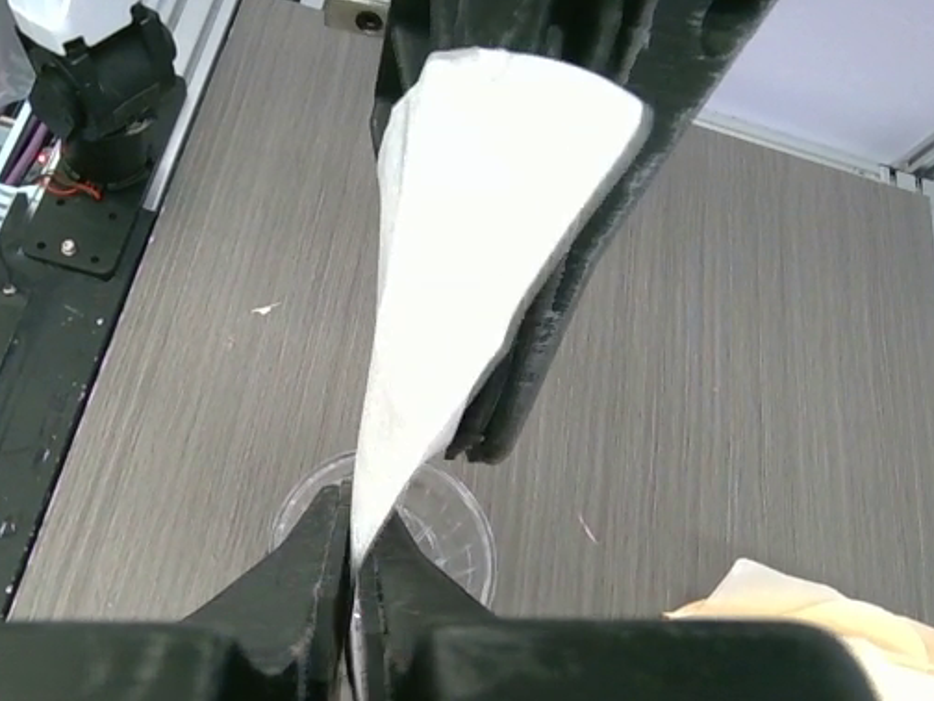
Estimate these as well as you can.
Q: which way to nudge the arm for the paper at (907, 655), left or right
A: Right.
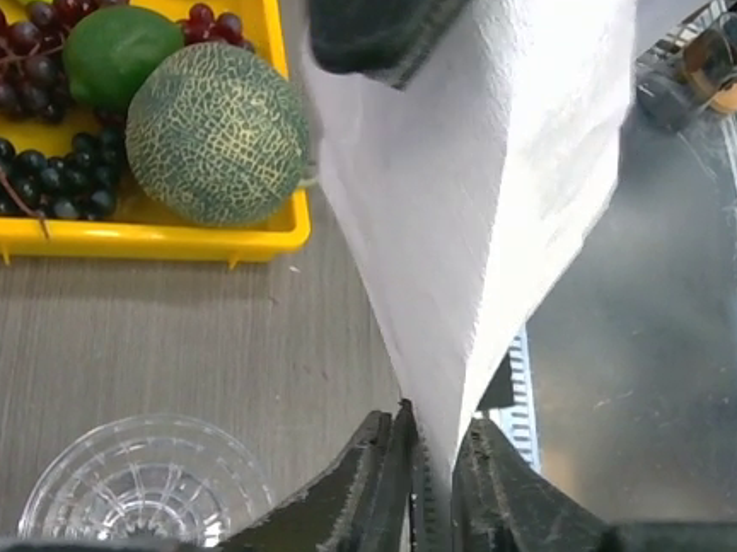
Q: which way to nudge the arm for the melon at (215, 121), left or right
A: Left.
